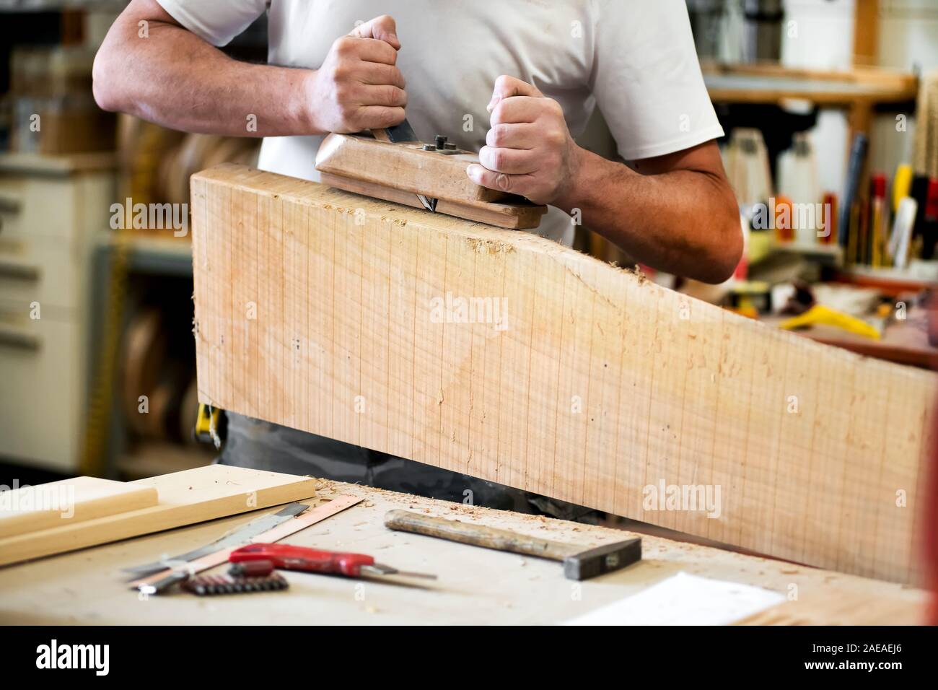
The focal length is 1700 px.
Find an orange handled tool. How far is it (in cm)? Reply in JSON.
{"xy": [316, 561], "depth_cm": 157.6}
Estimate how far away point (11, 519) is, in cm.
160.1
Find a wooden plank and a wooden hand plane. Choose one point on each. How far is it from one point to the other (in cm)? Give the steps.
Wooden plank: at (569, 380), depth ~ 172.4 cm
Wooden hand plane: at (419, 177), depth ~ 180.5 cm
Difference in the image plane ~ 26.4 cm
Depth difference = 180.5 - 172.4 = 8.1 cm
Straight-line distance = sqrt(difference in the image plane**2 + depth difference**2) = sqrt(26.4**2 + 8.1**2) = 27.6 cm
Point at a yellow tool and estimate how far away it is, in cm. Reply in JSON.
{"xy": [831, 320], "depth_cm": 301.9}
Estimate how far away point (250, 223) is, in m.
1.87
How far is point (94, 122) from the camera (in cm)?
411.3
